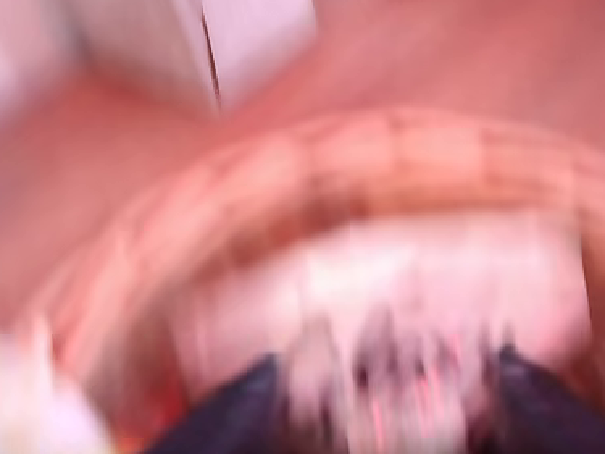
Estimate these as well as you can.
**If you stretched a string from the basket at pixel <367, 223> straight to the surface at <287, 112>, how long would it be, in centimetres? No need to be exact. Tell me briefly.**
Going straight from the basket at pixel <367, 223> to the surface at <287, 112> covers 21 cm.

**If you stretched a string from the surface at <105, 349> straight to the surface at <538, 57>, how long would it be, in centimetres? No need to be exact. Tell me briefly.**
Going straight from the surface at <105, 349> to the surface at <538, 57> covers 30 cm.

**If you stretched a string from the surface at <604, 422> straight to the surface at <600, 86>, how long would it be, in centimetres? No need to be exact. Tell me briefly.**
Going straight from the surface at <604, 422> to the surface at <600, 86> covers 30 cm.

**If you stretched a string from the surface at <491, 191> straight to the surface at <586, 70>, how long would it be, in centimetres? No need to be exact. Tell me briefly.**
Going straight from the surface at <491, 191> to the surface at <586, 70> covers 23 cm.

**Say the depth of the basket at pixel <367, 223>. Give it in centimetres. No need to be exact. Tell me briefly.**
From where the picture was taken, the basket at pixel <367, 223> is about 20 cm away.

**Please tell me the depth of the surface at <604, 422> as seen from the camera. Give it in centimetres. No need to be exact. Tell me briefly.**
The distance between the lens and the surface at <604, 422> is 10 cm.

